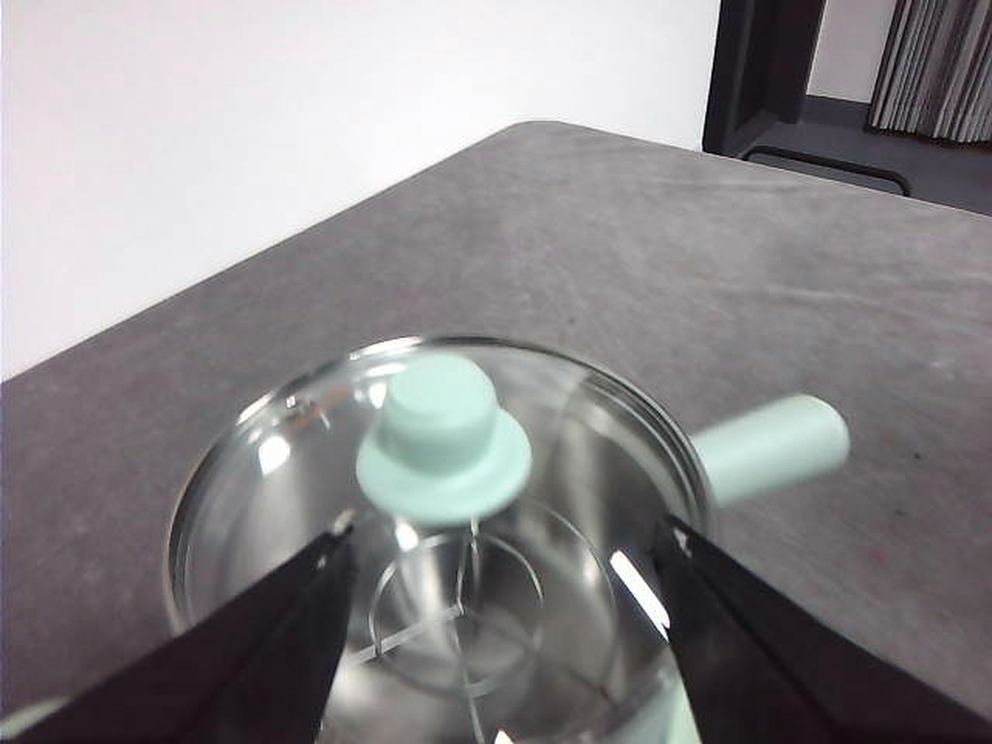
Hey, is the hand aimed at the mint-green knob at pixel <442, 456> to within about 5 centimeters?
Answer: Yes.
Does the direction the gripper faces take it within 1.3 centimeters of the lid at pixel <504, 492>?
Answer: No.
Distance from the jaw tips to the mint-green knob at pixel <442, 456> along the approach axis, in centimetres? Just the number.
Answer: 6.0
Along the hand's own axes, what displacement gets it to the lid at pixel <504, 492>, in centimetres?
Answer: 0.2 to the left; 2.5 down; 6.1 forward
